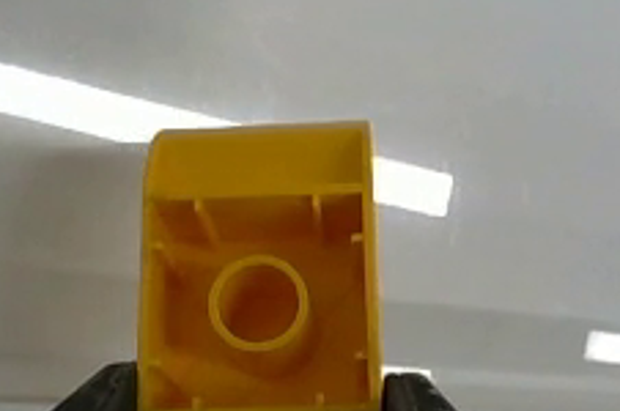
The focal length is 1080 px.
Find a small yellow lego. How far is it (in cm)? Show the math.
Pixel: (259, 261)
Opposite edges: (139, 340), (378, 336)
Size in pixels = √((378 - 139)² + (340 - 336)²) = 239 px
True size ≈ 3.1 cm
Distance from the camera = focal length · true size / size in pixels = 1080 · 3.1 / 239 = 14.0 cm
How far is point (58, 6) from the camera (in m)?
0.188
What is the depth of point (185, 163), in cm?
15.0
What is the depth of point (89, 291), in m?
0.195
